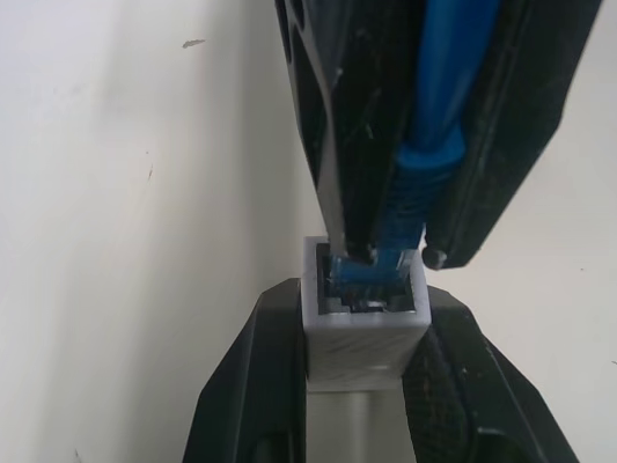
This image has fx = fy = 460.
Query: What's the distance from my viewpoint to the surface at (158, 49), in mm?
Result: 148 mm.
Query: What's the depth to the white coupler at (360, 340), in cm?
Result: 7.6 cm.
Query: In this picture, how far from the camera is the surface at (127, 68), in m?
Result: 0.144 m.
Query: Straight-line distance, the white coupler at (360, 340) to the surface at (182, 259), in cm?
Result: 5.5 cm.
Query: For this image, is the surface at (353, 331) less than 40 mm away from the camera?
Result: No.
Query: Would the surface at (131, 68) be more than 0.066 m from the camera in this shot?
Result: Yes.
